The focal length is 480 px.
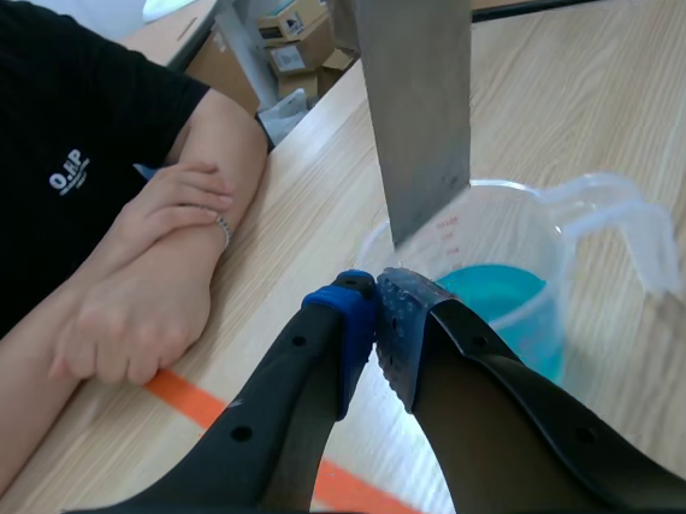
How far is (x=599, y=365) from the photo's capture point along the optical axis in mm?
232

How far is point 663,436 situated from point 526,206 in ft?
0.377

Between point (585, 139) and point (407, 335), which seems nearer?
point (407, 335)

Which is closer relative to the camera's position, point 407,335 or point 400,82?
point 407,335

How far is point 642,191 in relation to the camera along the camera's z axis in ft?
0.978

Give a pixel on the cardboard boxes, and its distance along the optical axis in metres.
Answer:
[300, 27], 1.856 metres

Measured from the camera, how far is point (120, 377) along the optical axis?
13.29 inches

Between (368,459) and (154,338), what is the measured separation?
175mm

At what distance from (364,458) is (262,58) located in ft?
6.687

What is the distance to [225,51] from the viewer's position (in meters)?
1.481

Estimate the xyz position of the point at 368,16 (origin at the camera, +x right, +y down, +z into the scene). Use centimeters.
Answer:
(0.6, -5.8, 11.5)

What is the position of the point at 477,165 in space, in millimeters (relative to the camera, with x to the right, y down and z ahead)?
(107, -73, 382)

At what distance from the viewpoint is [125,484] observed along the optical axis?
0.965 ft

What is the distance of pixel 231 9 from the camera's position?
1.898 m

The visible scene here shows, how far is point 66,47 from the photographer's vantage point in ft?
1.538

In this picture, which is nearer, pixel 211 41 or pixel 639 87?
pixel 639 87

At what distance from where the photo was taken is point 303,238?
405 millimetres

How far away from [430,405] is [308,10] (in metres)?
2.023
